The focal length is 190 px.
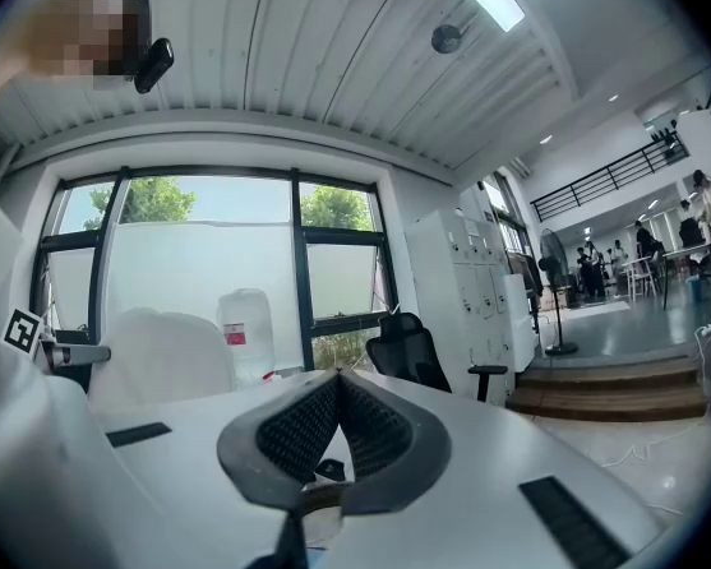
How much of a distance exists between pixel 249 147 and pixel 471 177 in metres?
2.646

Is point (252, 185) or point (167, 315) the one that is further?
point (252, 185)

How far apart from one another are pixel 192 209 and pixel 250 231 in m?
0.559

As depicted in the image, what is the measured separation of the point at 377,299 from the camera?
6.626ft

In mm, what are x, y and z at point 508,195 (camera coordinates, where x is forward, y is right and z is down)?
(4713, 4710, -2601)

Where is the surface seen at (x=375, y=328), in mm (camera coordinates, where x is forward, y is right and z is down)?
(1857, 200, 429)

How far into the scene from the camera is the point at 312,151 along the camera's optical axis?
57.60 inches

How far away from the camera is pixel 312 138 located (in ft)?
4.666

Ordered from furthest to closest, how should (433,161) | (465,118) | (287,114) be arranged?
(433,161) → (465,118) → (287,114)

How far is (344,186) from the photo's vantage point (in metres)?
1.931

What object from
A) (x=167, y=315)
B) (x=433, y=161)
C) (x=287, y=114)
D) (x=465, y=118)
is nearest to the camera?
(x=167, y=315)

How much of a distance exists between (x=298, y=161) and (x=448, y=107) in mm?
1568

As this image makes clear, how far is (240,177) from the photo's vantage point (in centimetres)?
144.0

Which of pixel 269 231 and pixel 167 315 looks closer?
pixel 167 315

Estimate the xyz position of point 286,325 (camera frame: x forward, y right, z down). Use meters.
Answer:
(1.444, -0.538, 0.332)

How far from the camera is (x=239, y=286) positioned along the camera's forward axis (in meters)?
1.327

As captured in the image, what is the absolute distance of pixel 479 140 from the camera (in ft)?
5.815

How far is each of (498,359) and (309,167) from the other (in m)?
2.482

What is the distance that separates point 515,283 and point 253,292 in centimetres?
235.6

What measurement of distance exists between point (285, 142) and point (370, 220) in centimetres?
116.9

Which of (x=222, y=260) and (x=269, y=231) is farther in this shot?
(x=269, y=231)

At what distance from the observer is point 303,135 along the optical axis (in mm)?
1370

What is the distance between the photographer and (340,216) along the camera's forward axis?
1.878 m
